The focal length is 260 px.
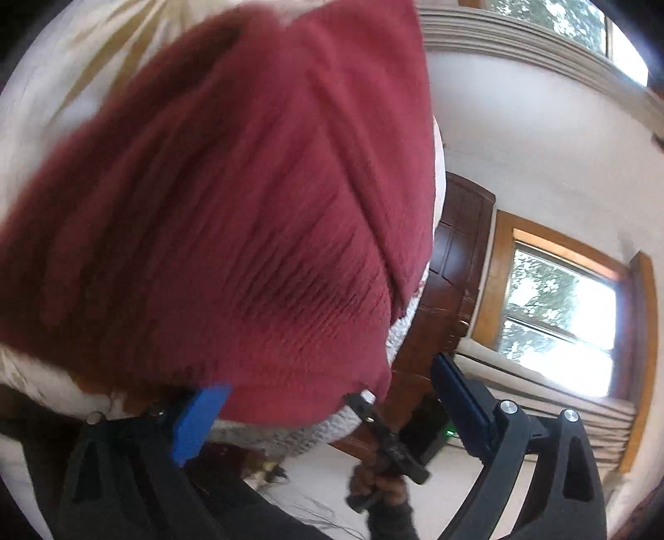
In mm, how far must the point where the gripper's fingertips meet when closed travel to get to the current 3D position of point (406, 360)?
1080

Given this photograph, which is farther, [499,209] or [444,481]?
[499,209]

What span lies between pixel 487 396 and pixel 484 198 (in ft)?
5.701

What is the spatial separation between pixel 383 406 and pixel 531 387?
72.5 centimetres

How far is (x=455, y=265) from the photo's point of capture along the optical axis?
1260 millimetres

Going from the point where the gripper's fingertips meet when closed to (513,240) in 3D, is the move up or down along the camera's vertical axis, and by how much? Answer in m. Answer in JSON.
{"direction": "up", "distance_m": 0.287}

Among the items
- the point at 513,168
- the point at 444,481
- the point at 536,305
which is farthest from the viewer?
the point at 513,168

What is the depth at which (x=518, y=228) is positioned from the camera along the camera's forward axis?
4.323 ft

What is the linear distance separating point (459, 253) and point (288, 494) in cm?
161.8

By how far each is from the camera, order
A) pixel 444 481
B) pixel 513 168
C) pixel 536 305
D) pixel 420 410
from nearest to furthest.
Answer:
pixel 420 410
pixel 444 481
pixel 536 305
pixel 513 168

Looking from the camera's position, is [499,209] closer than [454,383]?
No

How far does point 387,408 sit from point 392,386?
10.6 centimetres

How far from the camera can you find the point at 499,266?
1.277 meters

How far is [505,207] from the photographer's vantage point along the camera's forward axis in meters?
1.398

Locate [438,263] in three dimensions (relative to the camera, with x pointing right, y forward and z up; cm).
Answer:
(56.7, 126.7, 8.5)

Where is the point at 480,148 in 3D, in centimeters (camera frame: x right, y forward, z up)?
(116.7, 154.9, 102.8)

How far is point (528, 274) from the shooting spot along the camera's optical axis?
1.284 metres

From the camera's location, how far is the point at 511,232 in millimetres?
1327

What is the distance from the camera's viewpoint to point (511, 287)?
1288mm

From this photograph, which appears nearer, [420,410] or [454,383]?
[454,383]

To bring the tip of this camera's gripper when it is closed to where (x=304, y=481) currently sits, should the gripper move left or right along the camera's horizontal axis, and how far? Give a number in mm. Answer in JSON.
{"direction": "left", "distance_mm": 137}

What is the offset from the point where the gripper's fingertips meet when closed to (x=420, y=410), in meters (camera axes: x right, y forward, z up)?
(0.142, 0.221, -0.174)

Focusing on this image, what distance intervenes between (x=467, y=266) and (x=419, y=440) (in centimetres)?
118.6

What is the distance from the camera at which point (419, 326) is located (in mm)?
1152

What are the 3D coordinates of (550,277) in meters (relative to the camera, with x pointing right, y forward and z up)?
(1.452, 1.219, 0.018)

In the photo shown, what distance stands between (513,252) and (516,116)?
97.0 centimetres

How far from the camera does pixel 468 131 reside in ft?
4.837
